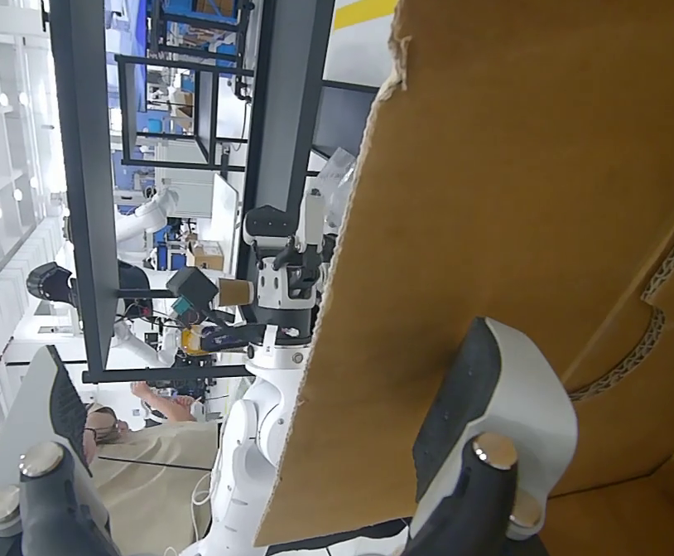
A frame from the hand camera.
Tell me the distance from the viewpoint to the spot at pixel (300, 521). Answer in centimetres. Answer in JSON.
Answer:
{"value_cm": 15.1}
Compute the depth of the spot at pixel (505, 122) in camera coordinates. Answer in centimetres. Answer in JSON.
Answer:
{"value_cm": 9.6}
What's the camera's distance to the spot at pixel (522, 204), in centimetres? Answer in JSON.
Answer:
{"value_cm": 10.9}
